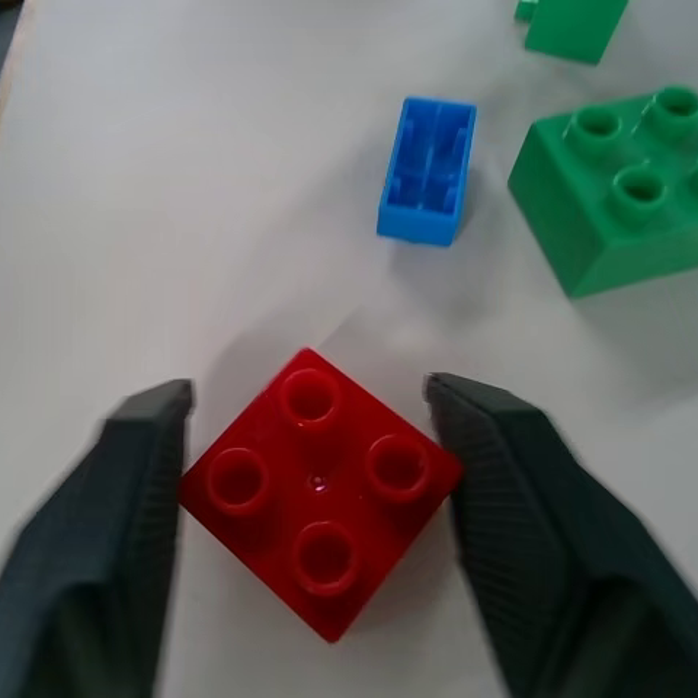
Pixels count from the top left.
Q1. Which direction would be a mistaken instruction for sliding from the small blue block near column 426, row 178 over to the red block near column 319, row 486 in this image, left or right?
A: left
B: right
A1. B

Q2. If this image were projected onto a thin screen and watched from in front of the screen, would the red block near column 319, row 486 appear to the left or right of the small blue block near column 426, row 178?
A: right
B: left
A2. B

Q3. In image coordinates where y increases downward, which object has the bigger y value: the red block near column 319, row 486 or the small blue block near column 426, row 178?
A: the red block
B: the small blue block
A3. A

